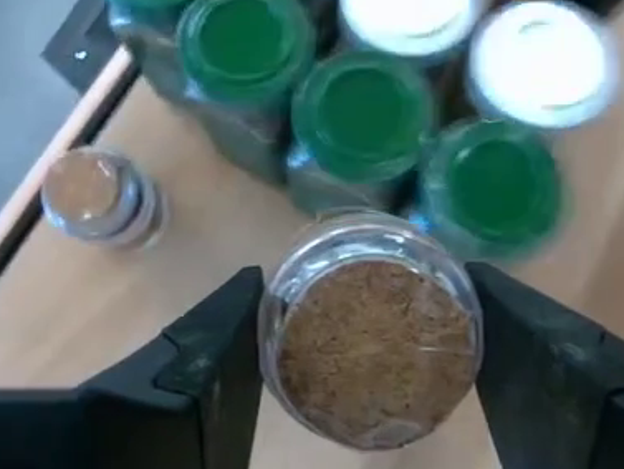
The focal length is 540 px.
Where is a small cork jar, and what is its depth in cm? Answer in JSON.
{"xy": [95, 198], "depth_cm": 20.7}
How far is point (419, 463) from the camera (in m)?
0.279
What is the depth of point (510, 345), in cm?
8.0
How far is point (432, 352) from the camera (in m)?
0.085
